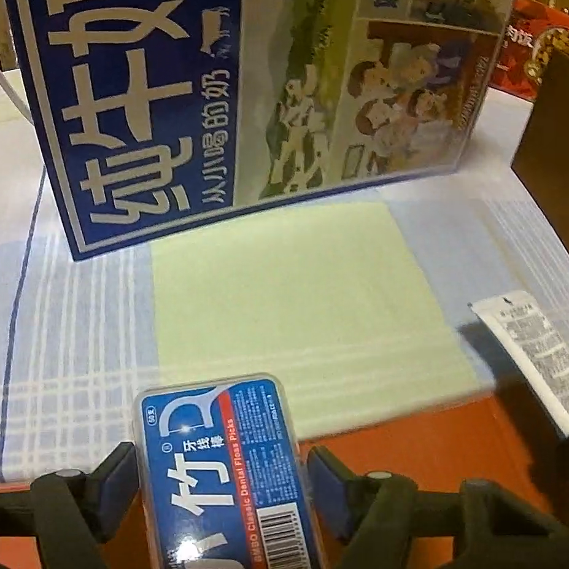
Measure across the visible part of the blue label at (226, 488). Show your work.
True size: about 4.4 cm
Edges: (149, 500), (299, 477)
Size in the image = sqrt((299 - 149)^2 + (500 - 477)^2) = 152 px
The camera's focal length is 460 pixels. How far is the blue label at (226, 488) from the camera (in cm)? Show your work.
Depth = focal length * true size / size in the image = 460 * 4.4 / 152 = 13.3 cm
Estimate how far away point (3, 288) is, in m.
0.226
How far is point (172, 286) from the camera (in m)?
0.227
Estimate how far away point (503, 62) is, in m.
0.381
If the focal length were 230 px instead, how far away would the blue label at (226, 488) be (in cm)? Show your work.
Depth = focal length * true size / size in the image = 230 * 4.4 / 152 = 6.7 cm
